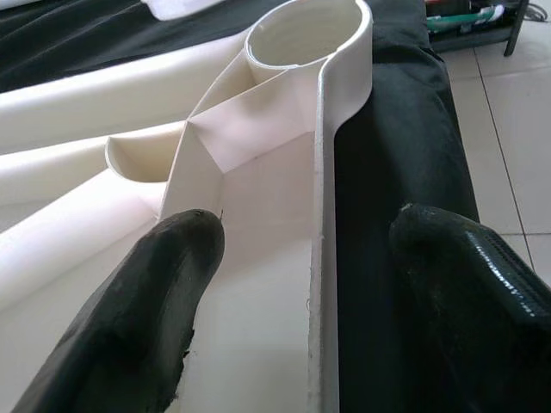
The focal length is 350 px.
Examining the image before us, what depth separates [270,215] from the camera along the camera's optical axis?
169 mm

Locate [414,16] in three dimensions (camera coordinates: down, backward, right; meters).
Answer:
(-0.121, -0.226, 0.088)

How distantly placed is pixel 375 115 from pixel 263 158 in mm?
64

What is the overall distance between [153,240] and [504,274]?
69 millimetres

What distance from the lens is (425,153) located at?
16.2cm

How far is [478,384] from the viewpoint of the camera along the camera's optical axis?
0.067 m

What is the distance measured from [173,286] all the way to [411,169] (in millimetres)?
126

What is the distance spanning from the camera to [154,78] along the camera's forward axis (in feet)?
0.735

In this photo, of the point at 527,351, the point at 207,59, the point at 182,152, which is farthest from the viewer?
the point at 207,59

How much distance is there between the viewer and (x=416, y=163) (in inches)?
6.31

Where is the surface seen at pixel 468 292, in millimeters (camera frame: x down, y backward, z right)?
(17, -69, 37)

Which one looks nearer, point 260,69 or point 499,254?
point 499,254

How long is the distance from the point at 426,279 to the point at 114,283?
0.070 meters

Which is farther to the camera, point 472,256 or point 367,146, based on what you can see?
point 367,146

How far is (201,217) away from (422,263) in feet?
0.189

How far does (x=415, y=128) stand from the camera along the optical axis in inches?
6.79

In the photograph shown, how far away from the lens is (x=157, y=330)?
0.204 feet

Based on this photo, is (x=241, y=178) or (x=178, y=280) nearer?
(x=178, y=280)

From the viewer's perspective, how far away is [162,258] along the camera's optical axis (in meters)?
0.070

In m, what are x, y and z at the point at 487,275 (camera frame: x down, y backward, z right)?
(0.013, -0.065, 0.039)

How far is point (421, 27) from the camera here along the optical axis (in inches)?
8.51

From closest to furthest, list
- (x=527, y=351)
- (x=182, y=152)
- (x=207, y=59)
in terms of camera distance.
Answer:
(x=527, y=351)
(x=182, y=152)
(x=207, y=59)
